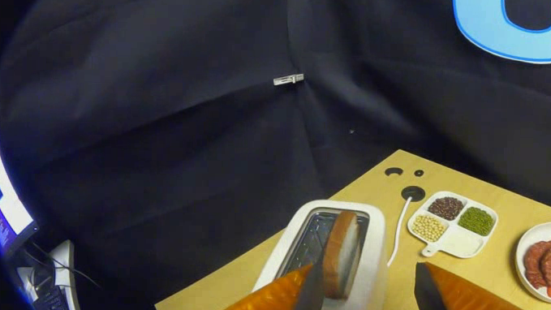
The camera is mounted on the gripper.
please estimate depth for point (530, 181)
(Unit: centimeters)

I'd estimate 39.4 cm.

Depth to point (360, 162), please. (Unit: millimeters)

Roughly 907 mm.

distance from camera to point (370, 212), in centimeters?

Approximately 30.6 cm.

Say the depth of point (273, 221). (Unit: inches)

I'd estimate 38.1 in.

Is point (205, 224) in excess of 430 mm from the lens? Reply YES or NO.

YES

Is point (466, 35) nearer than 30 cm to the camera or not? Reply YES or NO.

NO

